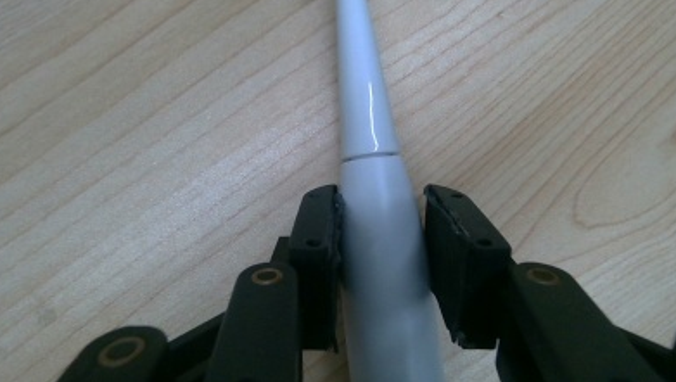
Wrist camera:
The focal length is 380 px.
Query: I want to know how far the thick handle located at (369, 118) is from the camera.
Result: Around 8.9cm.
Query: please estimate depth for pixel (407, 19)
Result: I'd say 11.6cm.
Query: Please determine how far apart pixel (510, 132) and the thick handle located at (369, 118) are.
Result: It comes to 5.4cm.
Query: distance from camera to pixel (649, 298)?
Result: Around 11.7cm.
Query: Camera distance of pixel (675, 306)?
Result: Maybe 11.7cm.
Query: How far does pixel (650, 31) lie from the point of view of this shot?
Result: I'd estimate 11.9cm.
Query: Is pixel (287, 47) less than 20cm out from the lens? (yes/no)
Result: yes
